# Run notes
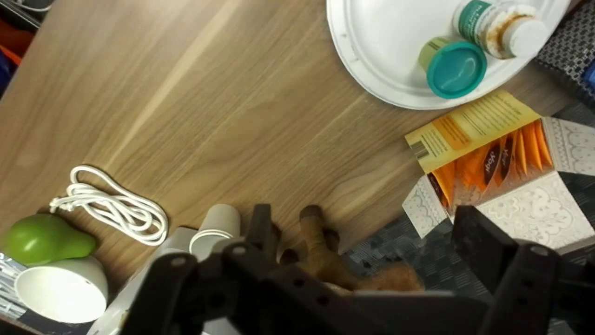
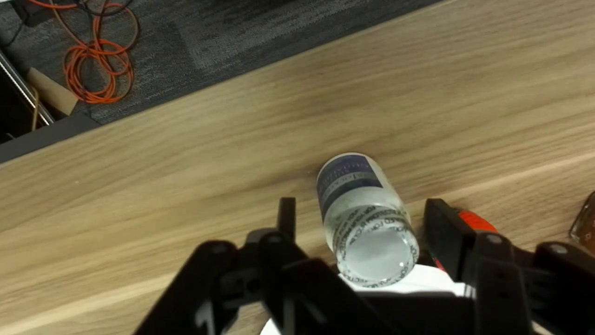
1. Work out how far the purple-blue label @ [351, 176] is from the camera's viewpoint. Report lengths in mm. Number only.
193
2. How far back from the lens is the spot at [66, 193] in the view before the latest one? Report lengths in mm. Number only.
453
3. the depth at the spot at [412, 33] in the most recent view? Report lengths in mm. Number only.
202
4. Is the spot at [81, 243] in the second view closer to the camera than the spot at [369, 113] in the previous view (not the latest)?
yes
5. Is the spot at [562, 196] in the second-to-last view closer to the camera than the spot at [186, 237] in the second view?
no
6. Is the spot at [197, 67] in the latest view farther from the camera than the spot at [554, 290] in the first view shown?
yes
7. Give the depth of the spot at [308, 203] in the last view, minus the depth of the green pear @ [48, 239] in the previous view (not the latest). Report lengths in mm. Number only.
-193
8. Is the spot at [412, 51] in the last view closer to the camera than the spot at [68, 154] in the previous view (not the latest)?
yes
